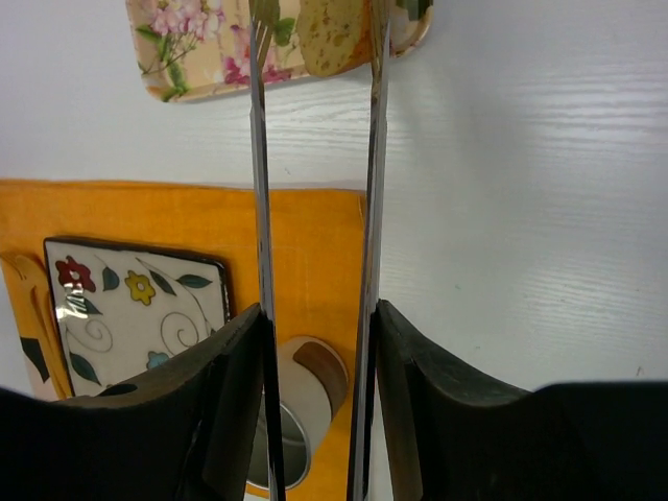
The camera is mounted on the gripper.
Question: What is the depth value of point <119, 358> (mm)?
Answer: 398mm.

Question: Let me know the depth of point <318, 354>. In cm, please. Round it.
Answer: 30cm.

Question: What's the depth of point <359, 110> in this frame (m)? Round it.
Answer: 0.26m.

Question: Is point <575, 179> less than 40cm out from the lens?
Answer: Yep.

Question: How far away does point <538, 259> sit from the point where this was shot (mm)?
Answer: 243mm.

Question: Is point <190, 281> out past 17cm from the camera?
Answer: Yep.

